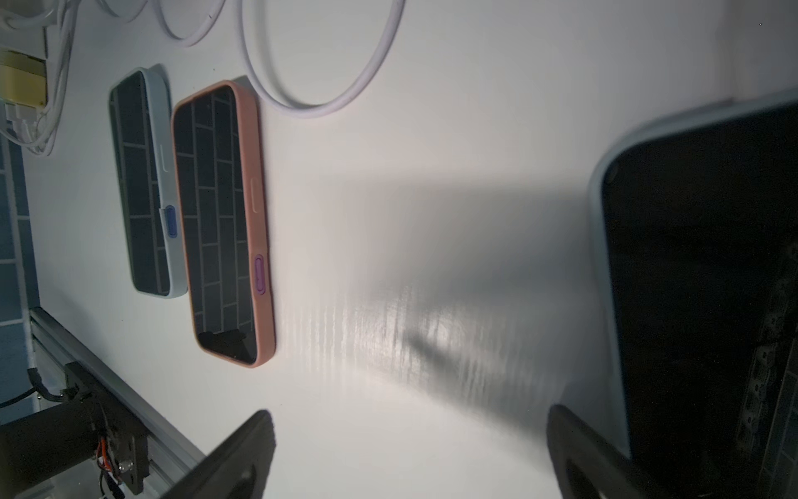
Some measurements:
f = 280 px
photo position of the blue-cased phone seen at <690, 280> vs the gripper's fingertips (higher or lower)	higher
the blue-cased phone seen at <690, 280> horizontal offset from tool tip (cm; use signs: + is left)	-7.6
